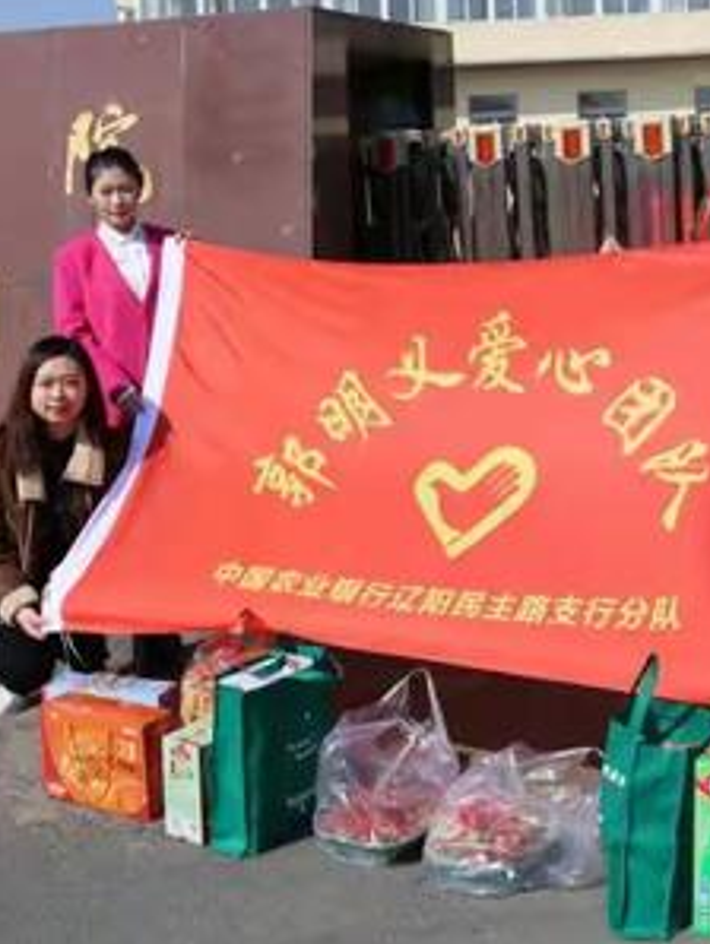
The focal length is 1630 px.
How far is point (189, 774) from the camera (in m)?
3.699
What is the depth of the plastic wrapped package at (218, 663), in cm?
390.6
